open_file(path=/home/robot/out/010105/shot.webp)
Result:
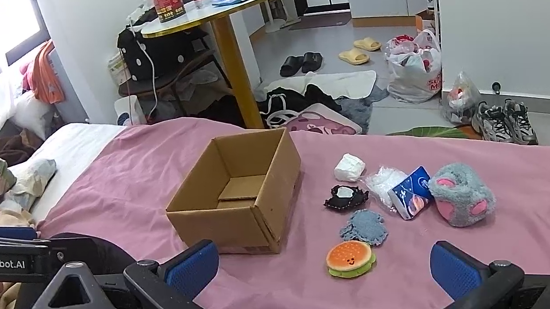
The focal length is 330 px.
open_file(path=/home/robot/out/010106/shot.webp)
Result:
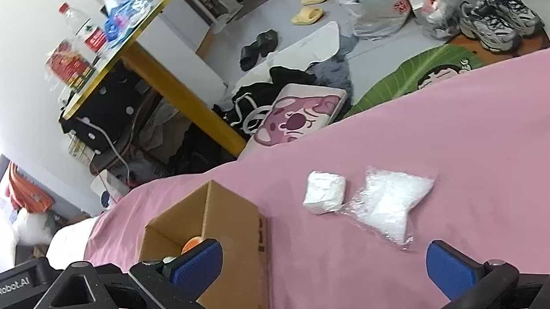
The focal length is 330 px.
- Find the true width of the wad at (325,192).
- approx. 0.044 m
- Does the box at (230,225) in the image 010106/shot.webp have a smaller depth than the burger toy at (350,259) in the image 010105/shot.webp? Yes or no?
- yes
